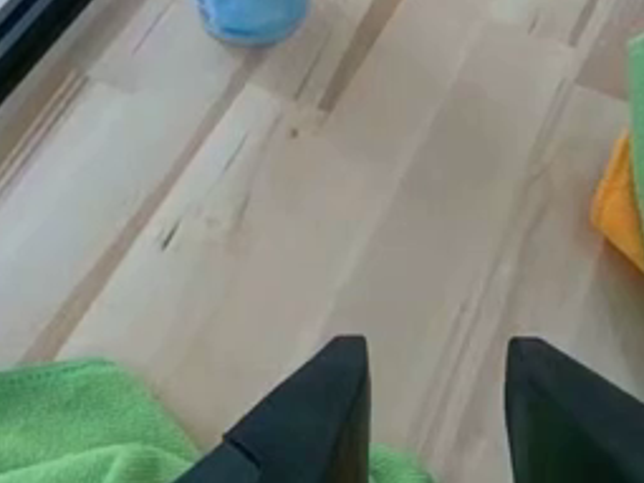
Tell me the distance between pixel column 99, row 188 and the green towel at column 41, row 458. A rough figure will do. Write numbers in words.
One hundred twenty-two millimetres

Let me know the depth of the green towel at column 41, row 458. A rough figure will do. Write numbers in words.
Two hundred ninety-three millimetres

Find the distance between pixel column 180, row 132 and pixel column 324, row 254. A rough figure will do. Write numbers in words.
Ninety-one millimetres

